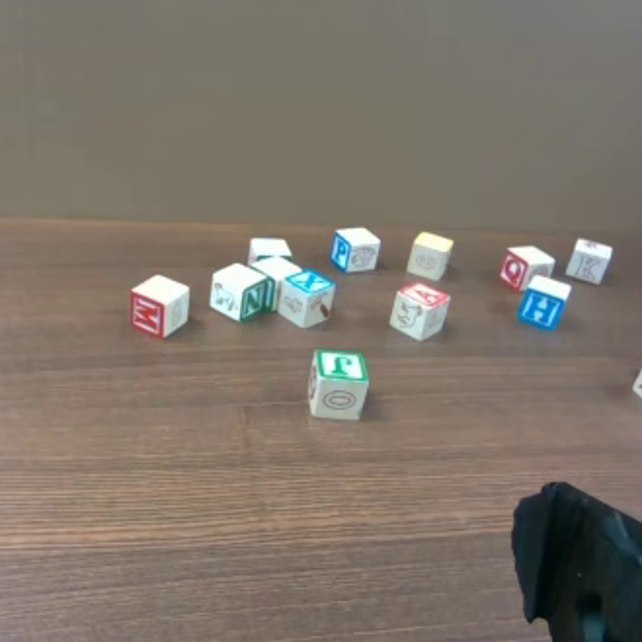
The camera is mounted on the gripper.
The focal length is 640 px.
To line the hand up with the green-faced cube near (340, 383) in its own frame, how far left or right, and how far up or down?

Right 6.6 centimeters; down 14.0 centimeters.

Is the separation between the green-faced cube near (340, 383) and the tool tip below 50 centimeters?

Yes.

